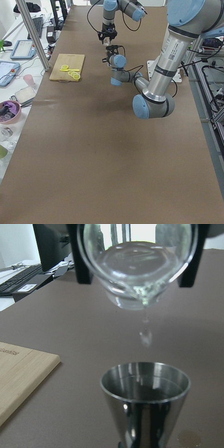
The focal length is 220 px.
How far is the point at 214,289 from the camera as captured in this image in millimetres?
694

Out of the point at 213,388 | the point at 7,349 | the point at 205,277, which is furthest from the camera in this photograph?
the point at 205,277

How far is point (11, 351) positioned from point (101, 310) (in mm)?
266

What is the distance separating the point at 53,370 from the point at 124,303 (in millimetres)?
354

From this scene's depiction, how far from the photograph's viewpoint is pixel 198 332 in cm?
49.7

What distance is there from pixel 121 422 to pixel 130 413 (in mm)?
14

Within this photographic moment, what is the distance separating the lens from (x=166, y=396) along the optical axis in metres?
0.136

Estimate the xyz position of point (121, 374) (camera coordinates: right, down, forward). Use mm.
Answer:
(6, 25, 138)

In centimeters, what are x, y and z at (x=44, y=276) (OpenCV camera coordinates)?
(-32.3, -28.4, 105.9)

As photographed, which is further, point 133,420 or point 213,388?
point 213,388

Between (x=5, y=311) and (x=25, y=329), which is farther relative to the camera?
(x=5, y=311)

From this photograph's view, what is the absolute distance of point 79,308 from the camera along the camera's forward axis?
654 mm

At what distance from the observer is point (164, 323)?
54.2 centimetres

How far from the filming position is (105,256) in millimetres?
99

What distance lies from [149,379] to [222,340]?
0.389 meters

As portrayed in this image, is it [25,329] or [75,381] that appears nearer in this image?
[75,381]

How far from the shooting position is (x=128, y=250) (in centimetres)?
9.7

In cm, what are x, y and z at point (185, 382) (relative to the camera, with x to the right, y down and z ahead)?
(4.3, 2.7, 12.3)

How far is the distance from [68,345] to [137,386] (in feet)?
1.227

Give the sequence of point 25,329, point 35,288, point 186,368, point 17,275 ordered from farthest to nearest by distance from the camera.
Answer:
point 17,275 → point 35,288 → point 25,329 → point 186,368

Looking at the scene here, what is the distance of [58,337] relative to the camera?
531 mm

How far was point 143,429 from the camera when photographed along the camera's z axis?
0.112m

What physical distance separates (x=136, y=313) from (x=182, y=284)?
0.480m
